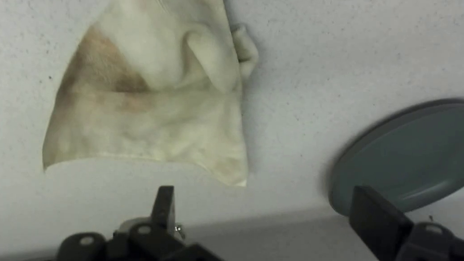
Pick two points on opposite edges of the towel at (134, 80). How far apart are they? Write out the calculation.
Actual size ≈ 19.0 cm
Opposite edges: (64, 74), (241, 90)
Size in pixels = √((241 - 64)² + (90 - 74)²) = 178 px
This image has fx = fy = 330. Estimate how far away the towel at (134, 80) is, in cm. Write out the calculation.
Depth = focal length × actual size / size in pixels = 330 × 19.0 / 178 = 35.2 cm
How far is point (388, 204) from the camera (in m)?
0.134
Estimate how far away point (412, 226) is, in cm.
12.1
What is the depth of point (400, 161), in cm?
50.0
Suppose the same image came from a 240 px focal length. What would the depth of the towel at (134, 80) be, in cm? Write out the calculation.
Depth = focal length × actual size / size in pixels = 240 × 19.0 / 178 = 25.6 cm
